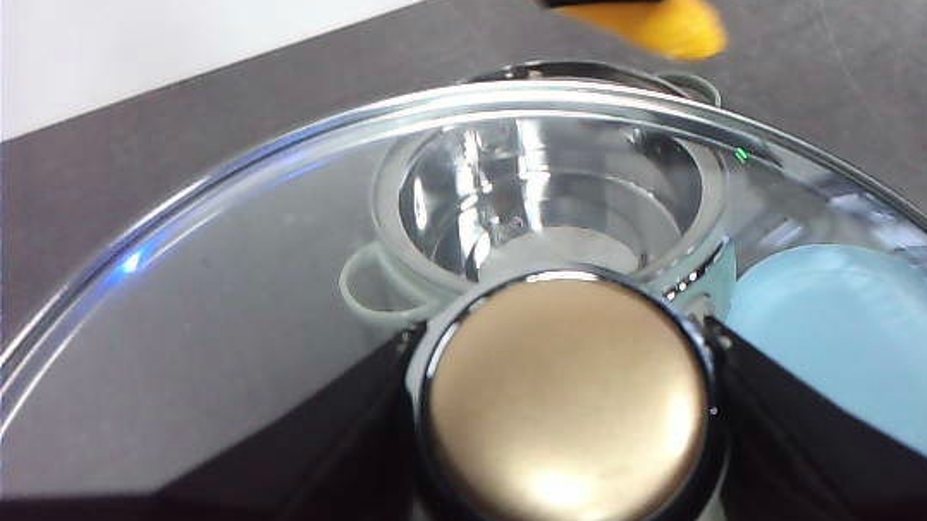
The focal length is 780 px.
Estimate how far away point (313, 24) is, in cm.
90.3
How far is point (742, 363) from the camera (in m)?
0.110
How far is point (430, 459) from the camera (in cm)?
9.6
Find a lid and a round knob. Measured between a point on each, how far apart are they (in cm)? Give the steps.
Lid: pixel (272, 275), depth ≈ 18.8 cm
Round knob: pixel (568, 391), depth ≈ 10.0 cm
Gap across the image ≈ 7.1 cm
Depth gap = 18.8 − 10.0 = 8.8 cm
Total distance = √(gap across the image² + depth gap²) = √(7.1² + 8.8²) = 11.3 cm
